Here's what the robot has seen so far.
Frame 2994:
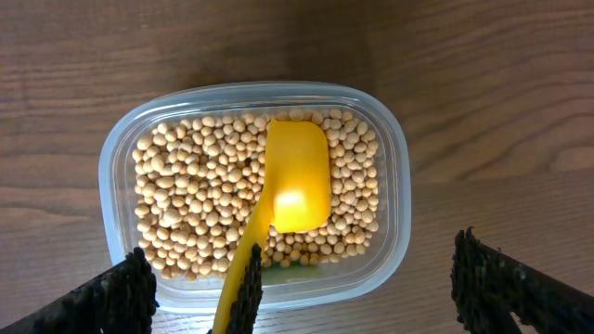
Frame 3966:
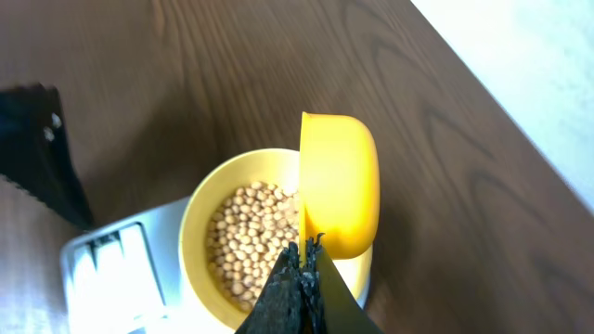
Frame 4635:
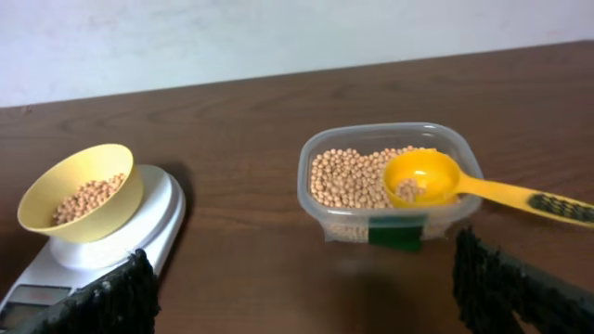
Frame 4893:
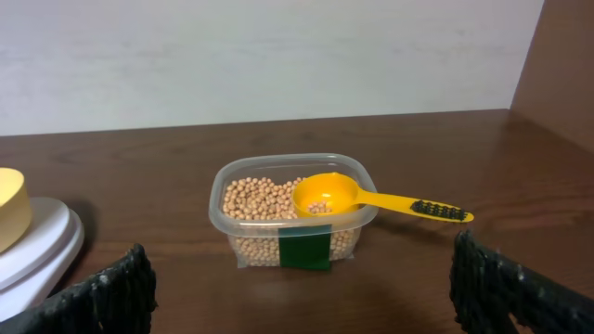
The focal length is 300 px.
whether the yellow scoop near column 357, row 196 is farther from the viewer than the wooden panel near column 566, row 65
no
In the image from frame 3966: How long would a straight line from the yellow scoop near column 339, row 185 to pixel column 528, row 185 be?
It comes to 33.3 cm.
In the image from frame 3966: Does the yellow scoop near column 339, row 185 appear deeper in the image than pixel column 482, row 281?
no
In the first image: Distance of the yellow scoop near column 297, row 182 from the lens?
The camera is 15.0 cm from the yellow scoop near column 297, row 182.
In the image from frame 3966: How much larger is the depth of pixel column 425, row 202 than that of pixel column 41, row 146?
Roughly 17.9 cm farther from the camera.
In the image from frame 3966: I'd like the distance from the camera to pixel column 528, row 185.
It's 33.4 cm away.
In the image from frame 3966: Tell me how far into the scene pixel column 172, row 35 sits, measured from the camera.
About 34.2 cm from the camera.
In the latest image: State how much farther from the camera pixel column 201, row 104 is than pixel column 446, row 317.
by 33.2 cm
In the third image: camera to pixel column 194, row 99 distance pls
Approximately 57.0 cm.
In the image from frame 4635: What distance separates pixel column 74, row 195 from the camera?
Estimated at 34.6 cm.
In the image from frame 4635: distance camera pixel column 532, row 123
Looks like 38.5 cm.
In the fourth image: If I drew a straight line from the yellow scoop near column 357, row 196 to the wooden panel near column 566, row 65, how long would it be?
approx 53.2 cm
